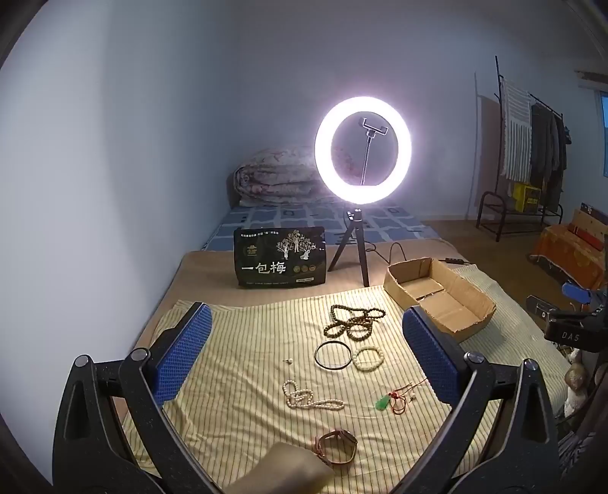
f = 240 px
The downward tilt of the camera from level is 25 degrees.
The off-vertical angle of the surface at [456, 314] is 86 degrees.
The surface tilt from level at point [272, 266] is 67 degrees.
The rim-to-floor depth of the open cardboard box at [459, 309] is 0.055 m.
